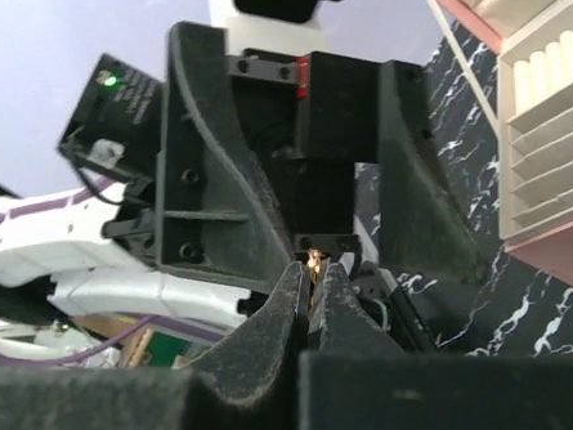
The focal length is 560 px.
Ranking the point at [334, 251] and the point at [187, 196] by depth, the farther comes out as the point at [334, 251].
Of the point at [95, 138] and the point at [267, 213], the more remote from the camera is the point at [95, 138].
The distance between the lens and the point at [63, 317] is 21.9 inches.
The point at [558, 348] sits 14.5 inches from the camera.
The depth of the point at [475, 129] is 21.8 inches.
